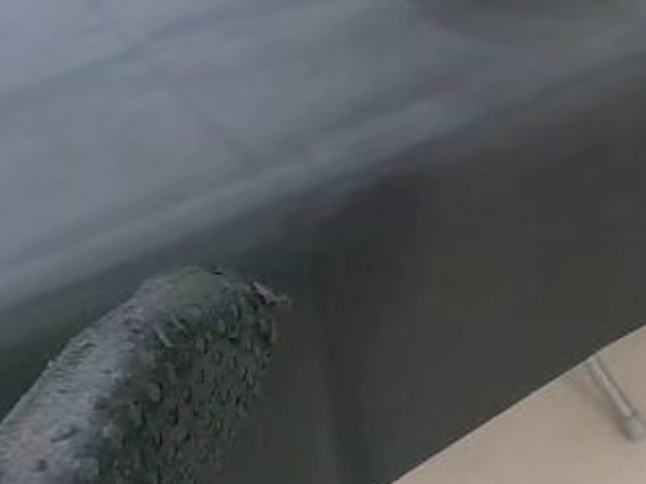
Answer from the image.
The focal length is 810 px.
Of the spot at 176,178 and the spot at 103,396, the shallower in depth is the spot at 103,396.
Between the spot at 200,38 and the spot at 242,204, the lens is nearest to the spot at 242,204.
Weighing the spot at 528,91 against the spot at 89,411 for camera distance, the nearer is the spot at 89,411.
